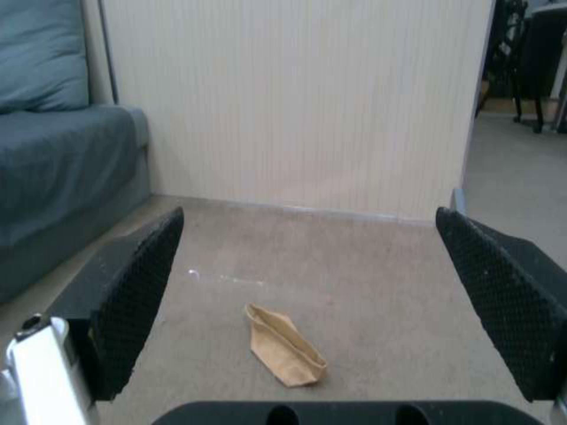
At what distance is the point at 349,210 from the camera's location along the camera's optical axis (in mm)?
1117

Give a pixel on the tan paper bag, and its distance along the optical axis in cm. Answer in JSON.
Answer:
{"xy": [283, 343], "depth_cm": 58.8}

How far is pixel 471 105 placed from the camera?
91.4 centimetres

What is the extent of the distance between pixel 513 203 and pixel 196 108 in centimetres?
131.9

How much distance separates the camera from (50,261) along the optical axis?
822 millimetres

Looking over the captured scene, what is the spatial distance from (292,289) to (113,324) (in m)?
0.695

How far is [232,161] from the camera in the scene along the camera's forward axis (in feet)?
3.787

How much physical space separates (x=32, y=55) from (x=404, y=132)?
4.128ft

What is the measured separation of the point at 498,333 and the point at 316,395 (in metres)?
0.498

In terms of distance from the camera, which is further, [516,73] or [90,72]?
[516,73]

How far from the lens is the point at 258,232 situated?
1002 mm

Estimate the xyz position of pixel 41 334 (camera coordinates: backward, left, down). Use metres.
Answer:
(-0.067, 0.057, 0.021)

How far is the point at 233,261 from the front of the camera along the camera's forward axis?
0.865 meters

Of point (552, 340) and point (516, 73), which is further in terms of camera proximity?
point (516, 73)

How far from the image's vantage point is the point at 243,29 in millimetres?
984

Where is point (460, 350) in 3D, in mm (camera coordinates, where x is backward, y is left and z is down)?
(-599, -363, 215)

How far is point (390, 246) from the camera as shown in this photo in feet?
3.095

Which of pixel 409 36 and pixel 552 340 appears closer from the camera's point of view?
pixel 552 340
